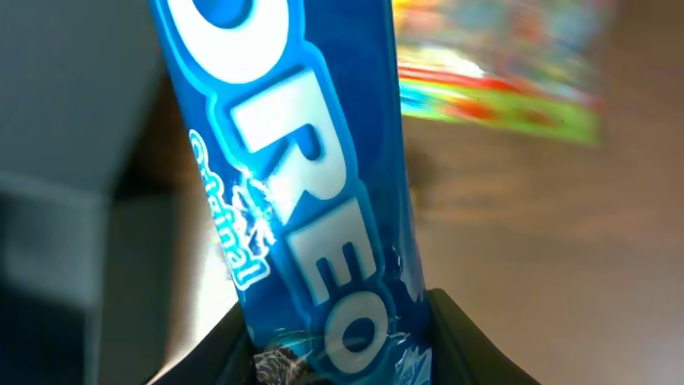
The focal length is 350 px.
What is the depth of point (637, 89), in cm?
23.1
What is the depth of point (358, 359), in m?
0.068
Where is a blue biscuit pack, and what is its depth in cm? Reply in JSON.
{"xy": [281, 64], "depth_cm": 5.9}
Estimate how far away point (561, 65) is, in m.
0.224
